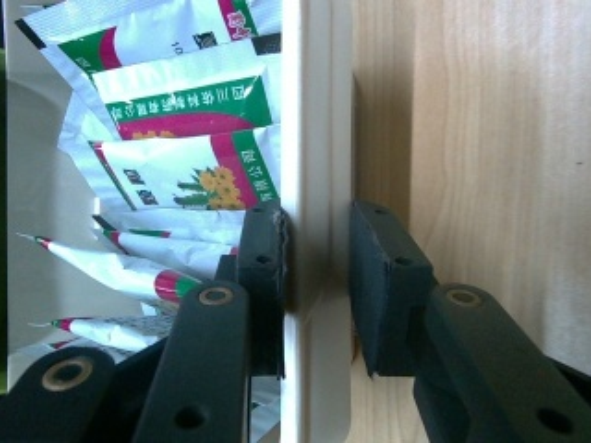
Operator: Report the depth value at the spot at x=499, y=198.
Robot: Its depth is about 11.2 centimetres.
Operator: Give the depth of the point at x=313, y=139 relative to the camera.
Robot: Estimated at 8.6 centimetres.
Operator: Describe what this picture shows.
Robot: A black two-fingered gripper is positioned around the edge of a pale container holding printed sachets, on a light wood-grain surface.
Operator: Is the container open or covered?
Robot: Open
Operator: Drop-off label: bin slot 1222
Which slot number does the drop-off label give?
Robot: 1222
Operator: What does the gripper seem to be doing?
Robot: Grasping the container by its rim
